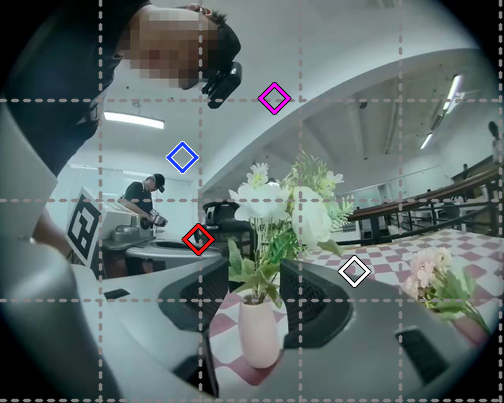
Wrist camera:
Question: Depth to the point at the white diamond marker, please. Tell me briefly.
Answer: That's 33 centimeters.

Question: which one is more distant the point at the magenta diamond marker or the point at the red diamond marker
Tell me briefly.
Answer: It's the point at the magenta diamond marker.

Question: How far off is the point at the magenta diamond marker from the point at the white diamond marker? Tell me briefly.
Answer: They're about 228 centimeters apart.

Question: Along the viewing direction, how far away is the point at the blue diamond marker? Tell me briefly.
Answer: Somewhere near 348 centimeters.

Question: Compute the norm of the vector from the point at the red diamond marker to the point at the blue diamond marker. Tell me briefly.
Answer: approx 367 centimeters

